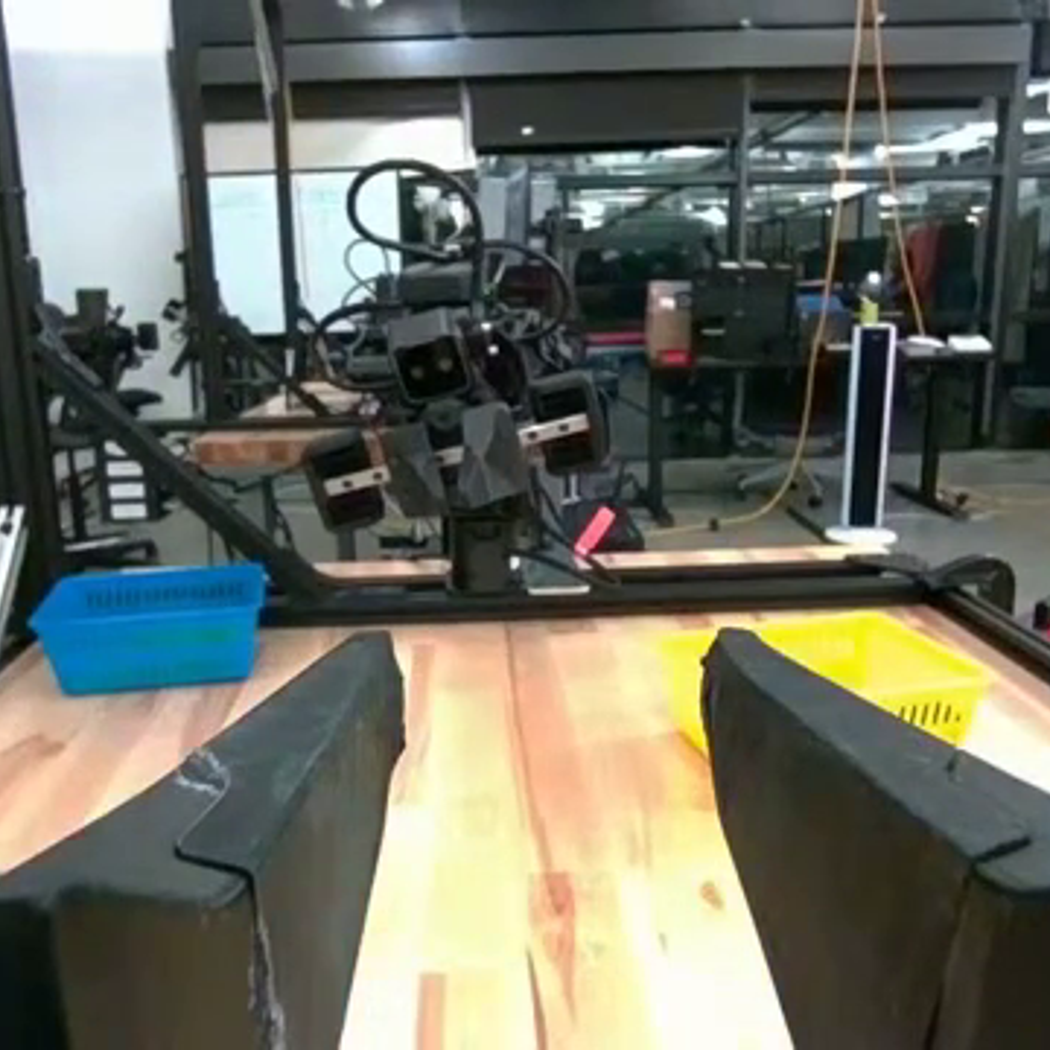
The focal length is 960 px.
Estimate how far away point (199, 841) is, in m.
0.061
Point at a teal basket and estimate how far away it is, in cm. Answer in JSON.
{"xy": [153, 628], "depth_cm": 63.7}
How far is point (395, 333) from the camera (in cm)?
58.9
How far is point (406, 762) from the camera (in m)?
0.543
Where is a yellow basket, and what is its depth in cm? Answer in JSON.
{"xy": [867, 651], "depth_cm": 59.2}
